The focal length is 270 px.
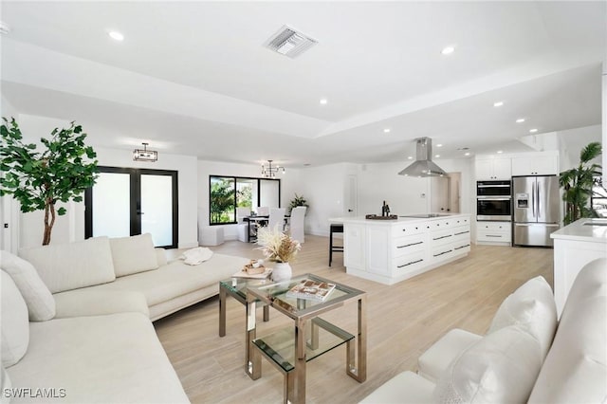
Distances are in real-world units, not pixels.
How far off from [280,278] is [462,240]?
4648mm

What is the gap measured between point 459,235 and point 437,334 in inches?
136

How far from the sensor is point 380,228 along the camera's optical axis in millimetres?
4008

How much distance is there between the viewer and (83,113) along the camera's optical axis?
3.45 metres

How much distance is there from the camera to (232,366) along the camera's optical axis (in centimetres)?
202

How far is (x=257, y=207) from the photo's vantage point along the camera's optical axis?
29.2 feet

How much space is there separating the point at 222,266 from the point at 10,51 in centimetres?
278

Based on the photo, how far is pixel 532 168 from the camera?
6648 millimetres

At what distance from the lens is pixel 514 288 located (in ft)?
11.9

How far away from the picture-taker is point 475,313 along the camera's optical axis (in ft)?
9.51

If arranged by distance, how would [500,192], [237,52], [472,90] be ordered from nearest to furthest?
[237,52], [472,90], [500,192]

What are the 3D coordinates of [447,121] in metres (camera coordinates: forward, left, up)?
(4.06, -2.16, 1.20)

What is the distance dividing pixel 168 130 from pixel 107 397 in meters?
4.02

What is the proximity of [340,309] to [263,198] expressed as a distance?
6733 millimetres

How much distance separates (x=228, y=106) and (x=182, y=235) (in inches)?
171

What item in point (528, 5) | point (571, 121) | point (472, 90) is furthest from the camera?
point (571, 121)

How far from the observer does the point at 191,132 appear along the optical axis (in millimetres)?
4426

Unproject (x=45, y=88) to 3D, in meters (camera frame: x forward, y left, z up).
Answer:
(2.71, 2.59, 1.14)

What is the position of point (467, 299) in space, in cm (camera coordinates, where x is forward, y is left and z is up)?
(330, -200, -119)

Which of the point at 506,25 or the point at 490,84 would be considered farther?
the point at 490,84

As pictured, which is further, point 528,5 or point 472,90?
point 472,90

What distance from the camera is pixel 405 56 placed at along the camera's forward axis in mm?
2555

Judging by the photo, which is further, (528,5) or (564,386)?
(528,5)
